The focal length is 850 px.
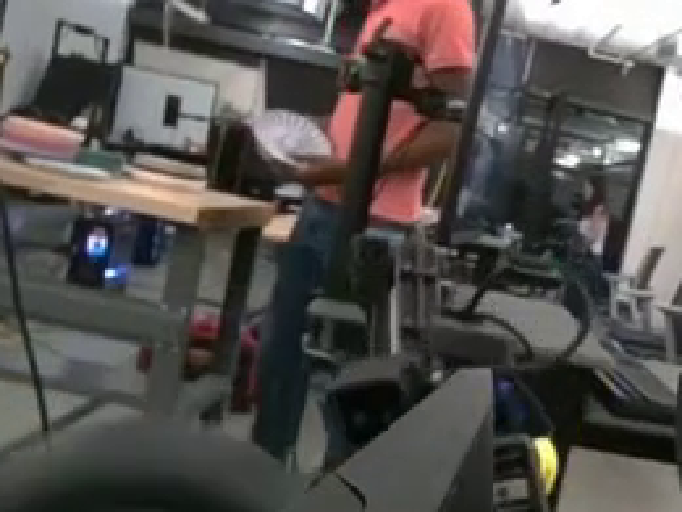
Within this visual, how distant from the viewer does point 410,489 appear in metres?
0.072

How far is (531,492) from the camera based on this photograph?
0.481 m

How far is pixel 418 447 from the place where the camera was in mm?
81

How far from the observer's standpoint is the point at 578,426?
1261mm

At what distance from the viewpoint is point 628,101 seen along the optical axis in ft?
17.539

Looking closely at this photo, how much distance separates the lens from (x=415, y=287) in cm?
76.4

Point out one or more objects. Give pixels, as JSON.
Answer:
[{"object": "table", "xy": [148, 192]}]
